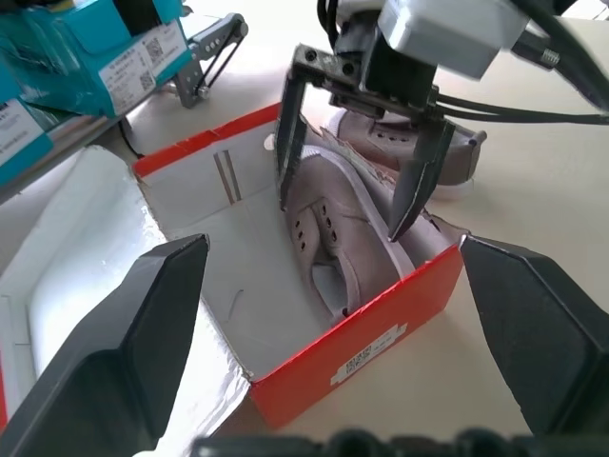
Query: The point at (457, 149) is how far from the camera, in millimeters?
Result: 293 millimeters
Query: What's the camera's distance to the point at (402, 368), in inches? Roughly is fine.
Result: 9 inches
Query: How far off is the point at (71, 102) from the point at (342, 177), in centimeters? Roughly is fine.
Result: 25 centimeters
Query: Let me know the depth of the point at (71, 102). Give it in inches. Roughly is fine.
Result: 13 inches
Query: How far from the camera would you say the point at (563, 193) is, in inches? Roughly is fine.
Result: 12 inches
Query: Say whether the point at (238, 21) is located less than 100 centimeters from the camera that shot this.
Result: yes
